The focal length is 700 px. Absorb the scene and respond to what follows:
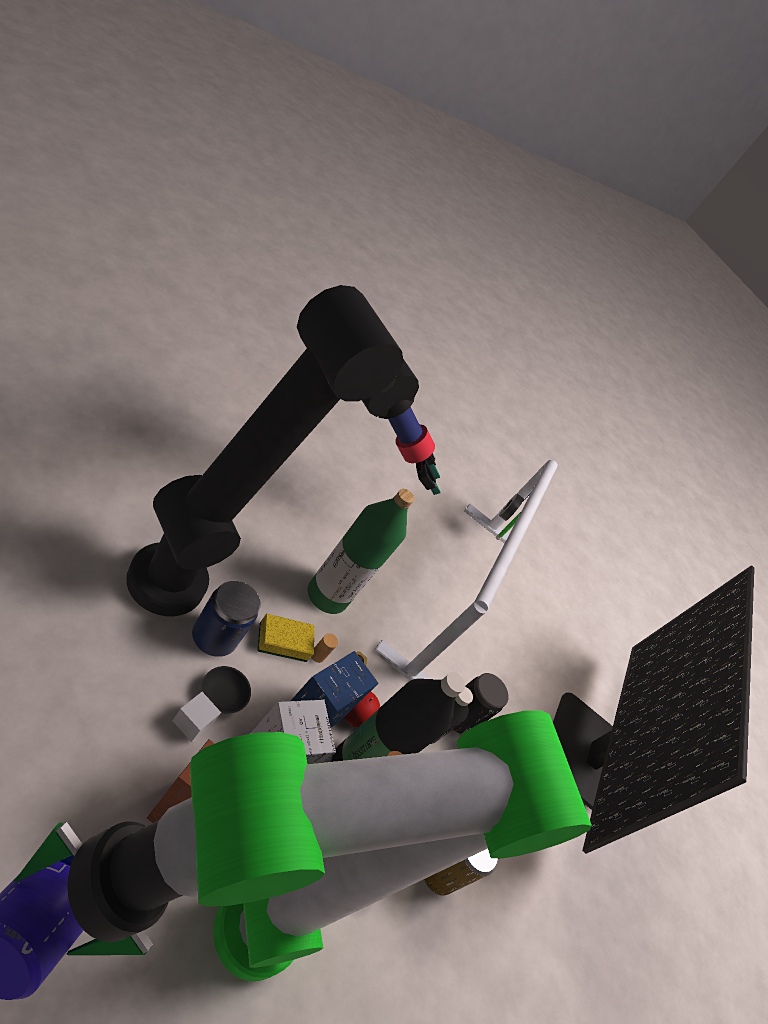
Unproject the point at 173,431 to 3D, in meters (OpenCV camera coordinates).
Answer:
(-0.433, -0.165, 1.436)

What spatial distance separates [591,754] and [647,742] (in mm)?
199

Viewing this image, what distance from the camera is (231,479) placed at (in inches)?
39.23

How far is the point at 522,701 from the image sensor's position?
4.718 ft

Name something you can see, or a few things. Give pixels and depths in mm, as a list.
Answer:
- jar (35, 929): 566 mm
- bowl (227, 689): 1132 mm

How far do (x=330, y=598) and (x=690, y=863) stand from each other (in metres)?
0.891

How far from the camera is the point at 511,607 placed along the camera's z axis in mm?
1605

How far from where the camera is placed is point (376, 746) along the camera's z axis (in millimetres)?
1043

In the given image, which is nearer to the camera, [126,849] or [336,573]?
[126,849]

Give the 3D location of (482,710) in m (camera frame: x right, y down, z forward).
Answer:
(0.175, 0.353, 1.241)

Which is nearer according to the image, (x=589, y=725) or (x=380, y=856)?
(x=380, y=856)

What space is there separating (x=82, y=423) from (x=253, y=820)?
1049 mm

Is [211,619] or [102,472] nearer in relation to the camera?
[211,619]

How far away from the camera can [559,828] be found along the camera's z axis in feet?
1.820

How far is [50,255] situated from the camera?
159.1cm

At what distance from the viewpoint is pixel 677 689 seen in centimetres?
127.5

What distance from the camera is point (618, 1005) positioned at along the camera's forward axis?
112.4cm

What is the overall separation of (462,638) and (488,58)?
3.699 m
